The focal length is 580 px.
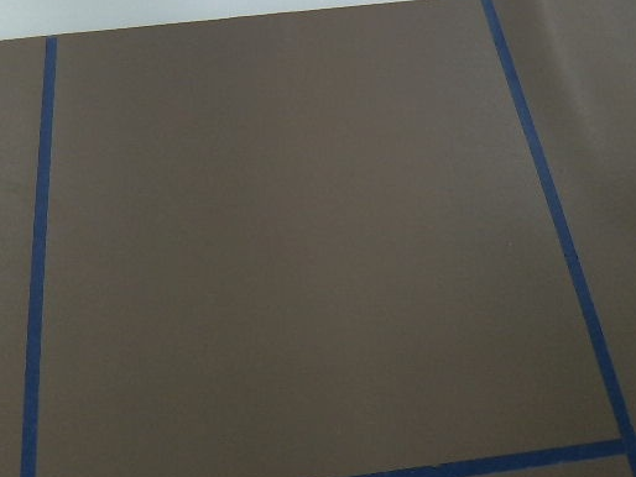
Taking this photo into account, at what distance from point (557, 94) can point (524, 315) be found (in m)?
0.20

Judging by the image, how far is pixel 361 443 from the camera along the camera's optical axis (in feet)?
1.27

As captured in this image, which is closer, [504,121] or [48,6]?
[504,121]

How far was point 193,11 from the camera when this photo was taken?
2.137ft

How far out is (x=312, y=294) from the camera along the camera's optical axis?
425 millimetres

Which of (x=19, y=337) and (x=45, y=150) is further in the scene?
(x=45, y=150)

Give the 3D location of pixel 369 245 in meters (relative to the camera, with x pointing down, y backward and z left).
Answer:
(0.005, -0.441, -0.039)

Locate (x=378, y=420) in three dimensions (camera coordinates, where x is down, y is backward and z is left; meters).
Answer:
(0.124, -0.394, -0.040)

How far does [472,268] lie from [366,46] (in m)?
0.22

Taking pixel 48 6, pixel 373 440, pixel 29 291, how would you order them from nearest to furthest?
pixel 373 440
pixel 29 291
pixel 48 6

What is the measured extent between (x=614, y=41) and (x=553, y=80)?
0.251 ft

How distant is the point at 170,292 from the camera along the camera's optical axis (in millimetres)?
422

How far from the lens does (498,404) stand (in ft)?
1.31

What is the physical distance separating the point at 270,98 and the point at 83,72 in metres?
0.17

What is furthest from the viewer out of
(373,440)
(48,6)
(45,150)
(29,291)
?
(48,6)

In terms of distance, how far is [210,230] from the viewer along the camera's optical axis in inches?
17.37

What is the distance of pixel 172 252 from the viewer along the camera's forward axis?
43.3 cm

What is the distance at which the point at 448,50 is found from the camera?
51.3 centimetres

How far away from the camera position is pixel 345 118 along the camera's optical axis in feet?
1.58

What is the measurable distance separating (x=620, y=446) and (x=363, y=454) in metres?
0.17

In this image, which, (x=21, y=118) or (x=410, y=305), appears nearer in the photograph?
(x=410, y=305)

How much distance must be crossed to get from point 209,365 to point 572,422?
0.25m

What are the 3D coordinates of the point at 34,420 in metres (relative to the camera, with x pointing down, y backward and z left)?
(0.124, -0.385, 0.192)
